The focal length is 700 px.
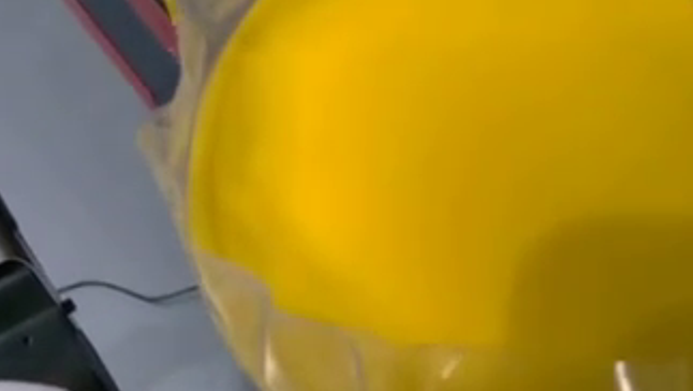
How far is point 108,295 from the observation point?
136.8 centimetres

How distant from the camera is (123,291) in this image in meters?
1.365

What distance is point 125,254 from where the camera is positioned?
1402 mm

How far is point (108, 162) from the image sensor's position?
4.954ft

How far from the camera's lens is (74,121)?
5.162 ft

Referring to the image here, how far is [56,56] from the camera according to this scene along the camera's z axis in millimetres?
1666

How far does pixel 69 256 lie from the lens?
4.667ft

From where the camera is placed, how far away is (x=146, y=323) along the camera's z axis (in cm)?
132.6
